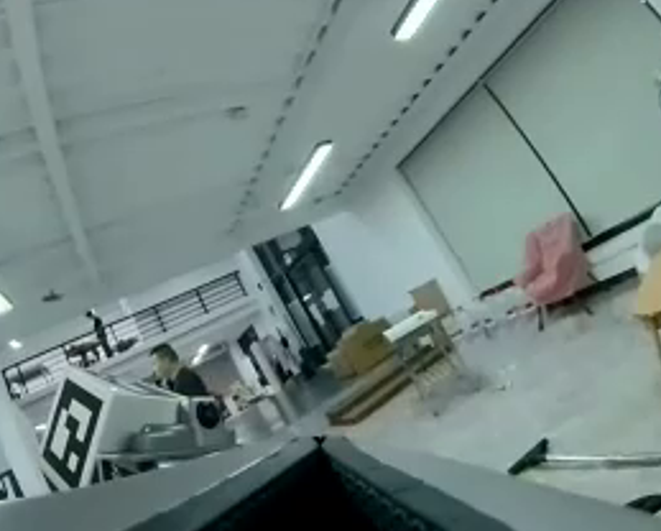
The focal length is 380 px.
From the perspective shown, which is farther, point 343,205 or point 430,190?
point 343,205

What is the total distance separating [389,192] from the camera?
17.679 ft

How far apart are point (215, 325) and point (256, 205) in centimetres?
205.9

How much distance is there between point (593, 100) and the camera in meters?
3.077

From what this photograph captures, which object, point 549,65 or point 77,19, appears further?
point 549,65

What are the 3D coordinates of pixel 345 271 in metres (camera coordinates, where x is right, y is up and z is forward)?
(0.263, -0.112, 6.535)

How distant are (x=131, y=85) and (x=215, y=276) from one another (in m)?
3.966

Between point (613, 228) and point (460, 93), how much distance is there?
2.156 meters

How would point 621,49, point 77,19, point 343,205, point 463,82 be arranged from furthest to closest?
point 343,205 > point 463,82 > point 621,49 > point 77,19

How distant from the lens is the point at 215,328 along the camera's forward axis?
18.260 ft

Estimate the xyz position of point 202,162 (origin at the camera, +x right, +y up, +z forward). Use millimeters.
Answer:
(-1114, 906, 3193)

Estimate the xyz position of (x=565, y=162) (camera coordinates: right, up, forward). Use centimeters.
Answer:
(239.1, 103.3, 352.0)

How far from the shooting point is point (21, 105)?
1.621 metres

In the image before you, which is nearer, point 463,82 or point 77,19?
point 77,19

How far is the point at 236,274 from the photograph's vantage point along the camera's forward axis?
587.6 centimetres

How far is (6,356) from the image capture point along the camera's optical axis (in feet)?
13.001

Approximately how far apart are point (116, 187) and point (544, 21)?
4.191 m

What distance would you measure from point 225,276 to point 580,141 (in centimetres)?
496.2

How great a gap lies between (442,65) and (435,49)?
1.557ft

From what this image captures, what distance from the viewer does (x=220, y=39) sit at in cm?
208.8

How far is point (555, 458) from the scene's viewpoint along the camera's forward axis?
1.580 metres

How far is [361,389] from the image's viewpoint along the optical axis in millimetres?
4743

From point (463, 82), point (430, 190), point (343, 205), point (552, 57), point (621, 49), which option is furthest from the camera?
point (343, 205)
